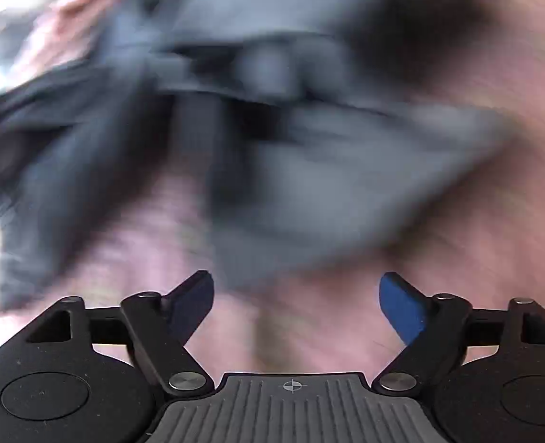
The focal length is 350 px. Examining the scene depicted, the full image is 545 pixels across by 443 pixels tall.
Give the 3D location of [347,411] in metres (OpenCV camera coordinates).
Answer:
(0.012, 0.032, 0.052)

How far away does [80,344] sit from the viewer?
6.7cm

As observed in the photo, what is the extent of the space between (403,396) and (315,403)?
0.016 metres

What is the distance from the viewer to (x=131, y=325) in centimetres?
8.0

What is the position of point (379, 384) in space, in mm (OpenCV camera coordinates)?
(19, 30, 59)

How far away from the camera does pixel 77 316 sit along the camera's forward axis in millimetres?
81

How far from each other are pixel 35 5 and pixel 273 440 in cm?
102.6

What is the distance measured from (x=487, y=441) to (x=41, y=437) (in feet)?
0.227

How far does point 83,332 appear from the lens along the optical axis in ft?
0.246

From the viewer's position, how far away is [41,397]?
4.9 centimetres

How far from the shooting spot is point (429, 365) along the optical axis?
2.46 inches

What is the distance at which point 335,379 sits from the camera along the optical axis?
6.1 centimetres

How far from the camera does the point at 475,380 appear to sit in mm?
54

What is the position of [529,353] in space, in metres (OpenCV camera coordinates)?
(0.053, 0.029, 0.057)

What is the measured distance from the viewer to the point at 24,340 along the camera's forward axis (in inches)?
2.67

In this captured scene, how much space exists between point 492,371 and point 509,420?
14 mm

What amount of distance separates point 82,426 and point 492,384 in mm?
71
